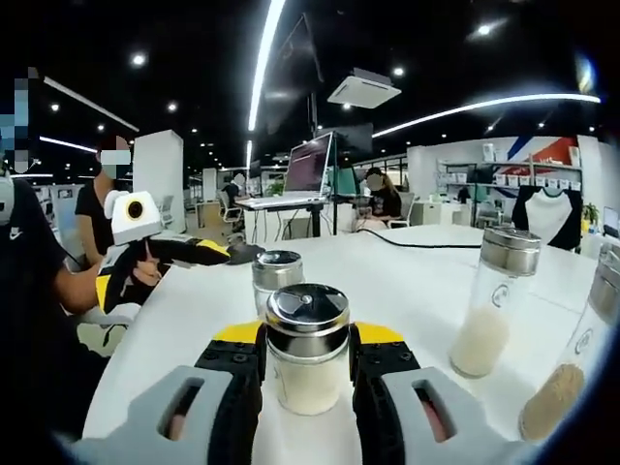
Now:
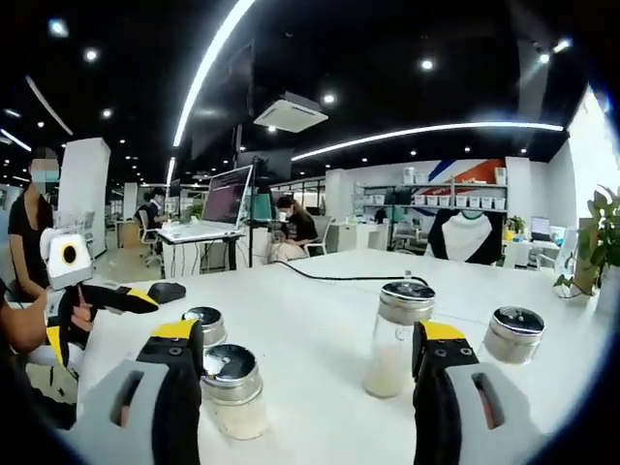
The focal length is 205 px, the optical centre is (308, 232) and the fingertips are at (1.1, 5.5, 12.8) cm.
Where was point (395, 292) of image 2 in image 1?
[500, 230]
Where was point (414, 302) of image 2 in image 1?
[520, 241]
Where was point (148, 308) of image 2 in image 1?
[219, 259]
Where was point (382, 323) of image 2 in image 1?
[483, 273]
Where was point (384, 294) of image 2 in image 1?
[488, 233]
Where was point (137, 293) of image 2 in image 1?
[208, 243]
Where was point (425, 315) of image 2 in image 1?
[532, 262]
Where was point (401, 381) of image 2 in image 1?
[495, 356]
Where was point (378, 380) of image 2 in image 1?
[469, 354]
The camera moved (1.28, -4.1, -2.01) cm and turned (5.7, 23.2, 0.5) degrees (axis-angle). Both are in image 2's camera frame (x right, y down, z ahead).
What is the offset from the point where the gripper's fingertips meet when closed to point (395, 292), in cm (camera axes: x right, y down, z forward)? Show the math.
Match in image 1: (500, 230)
Lens distortion: too large to triangulate
Depth ≈ 16.4 cm
Right of the camera ≈ 7.7 cm
Down from the camera ≈ 5.3 cm
From the fingertips = (right, down, depth) - fingertips = (7.7, 5.3, 16.4) - (1.1, 5.5, 12.8) = (6.6, -0.2, 3.6) cm
Between the fingers? no
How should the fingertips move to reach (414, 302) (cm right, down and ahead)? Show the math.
Match in image 1: (520, 241)
Lens distortion: too large to triangulate
Depth ≈ 14.1 cm
Right of the camera ≈ 8.5 cm
Down from the camera ≈ 5.6 cm
From the fingertips = (right, down, depth) - fingertips = (8.5, 5.6, 14.1) - (1.1, 5.5, 12.8) = (7.4, 0.1, 1.3) cm
Between the fingers? no
